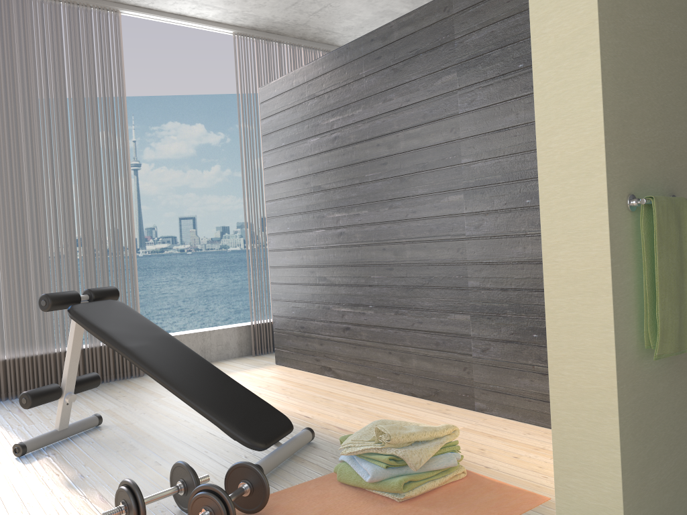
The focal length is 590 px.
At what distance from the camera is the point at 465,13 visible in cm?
295

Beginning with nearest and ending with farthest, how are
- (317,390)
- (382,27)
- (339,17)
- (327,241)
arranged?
(382,27), (317,390), (327,241), (339,17)

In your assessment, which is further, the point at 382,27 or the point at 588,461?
the point at 382,27

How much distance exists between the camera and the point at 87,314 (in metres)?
2.70

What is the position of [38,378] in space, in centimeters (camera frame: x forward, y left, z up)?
(407, 209, -83)

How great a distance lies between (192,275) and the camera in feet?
108

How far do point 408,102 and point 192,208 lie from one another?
102ft

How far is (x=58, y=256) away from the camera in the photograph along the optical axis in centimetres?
413

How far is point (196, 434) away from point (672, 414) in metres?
2.12

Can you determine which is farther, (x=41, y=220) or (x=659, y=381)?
(x=41, y=220)

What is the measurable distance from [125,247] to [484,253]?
2731 mm

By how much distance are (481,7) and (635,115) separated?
1.52m

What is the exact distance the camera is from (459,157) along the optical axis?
3.03 metres

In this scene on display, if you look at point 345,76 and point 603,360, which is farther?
point 345,76

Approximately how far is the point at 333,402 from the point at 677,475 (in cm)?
196

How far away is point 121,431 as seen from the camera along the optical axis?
3.06m

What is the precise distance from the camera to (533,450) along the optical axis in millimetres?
2445

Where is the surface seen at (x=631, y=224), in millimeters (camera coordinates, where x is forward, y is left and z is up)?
(1581, -766, 88)

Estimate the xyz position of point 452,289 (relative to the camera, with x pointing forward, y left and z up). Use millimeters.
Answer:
(3122, -572, -167)

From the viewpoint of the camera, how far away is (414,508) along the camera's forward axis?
197 cm

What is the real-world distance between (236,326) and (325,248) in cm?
143

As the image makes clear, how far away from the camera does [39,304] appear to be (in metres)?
2.68

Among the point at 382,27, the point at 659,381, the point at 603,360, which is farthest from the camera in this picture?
the point at 382,27
